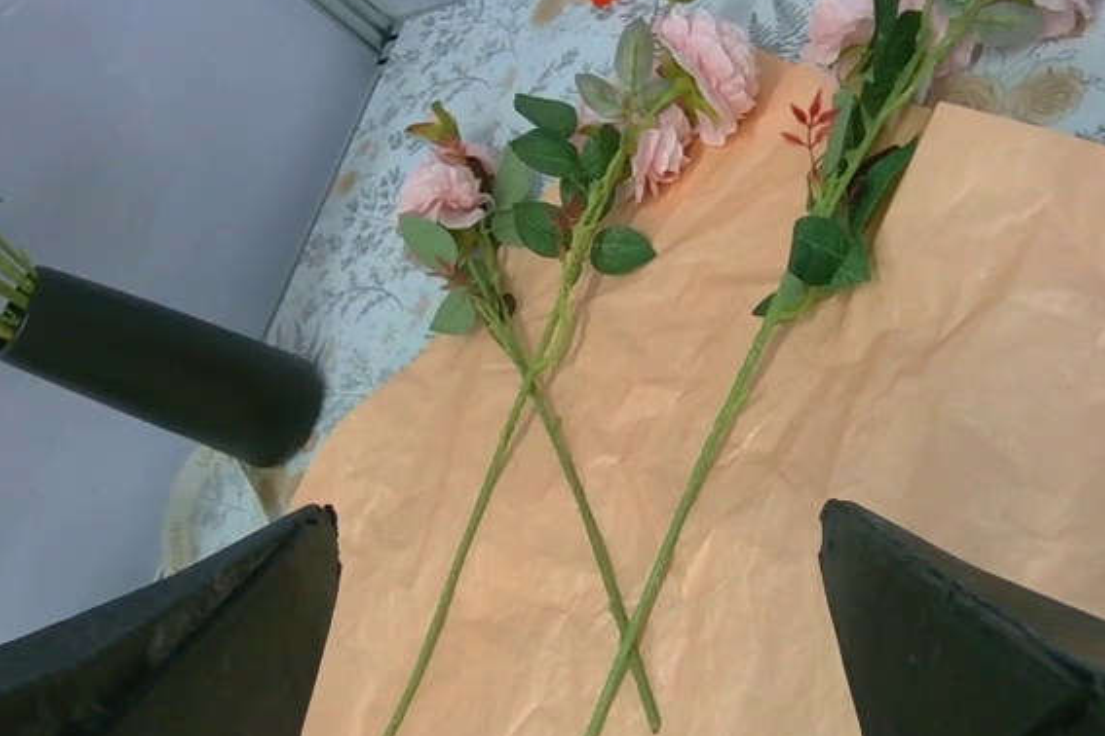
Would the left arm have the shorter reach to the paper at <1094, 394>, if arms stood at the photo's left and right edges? No.
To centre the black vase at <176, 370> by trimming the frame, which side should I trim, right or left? Right.
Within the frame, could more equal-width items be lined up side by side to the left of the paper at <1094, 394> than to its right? Yes.
